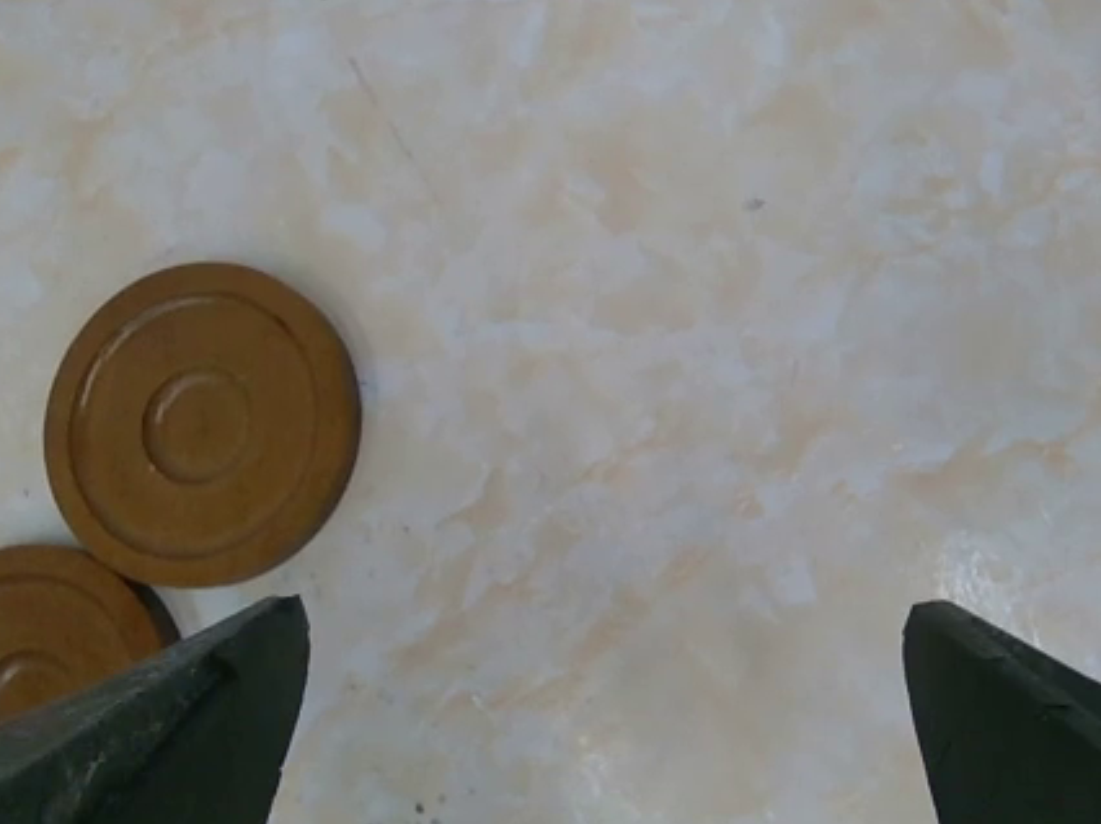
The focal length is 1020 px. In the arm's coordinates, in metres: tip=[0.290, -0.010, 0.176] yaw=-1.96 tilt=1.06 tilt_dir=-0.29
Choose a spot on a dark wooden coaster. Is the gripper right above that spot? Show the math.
Dark wooden coaster: at (202, 417)
Spot straight below the gripper: (706, 632)
Offset right in the image ≈ -0.165 m
Offset up in the image ≈ 0.070 m
Image right, in the arm's axes = (cos(yaw), sin(yaw)) = (cos(-1.96), sin(-1.96)) = (-0.379, -0.925)
Image up, in the arm's axes = (-sin(yaw), cos(yaw)) = (0.925, -0.379)
Move = offset right * image right + offset up * image up = -0.165 * (-0.379, -0.925) + 0.070 * (0.925, -0.379) = (0.127, 0.126) m
Target = tip + move = (0.290, -0.010) + (0.127, 0.126) = (0.417, 0.116) m
Distance to move = sqrt(0.127^2 + 0.126^2) = 0.179 m
Lined up (within 0.02 m)? 0.179 >= 0.02, so no
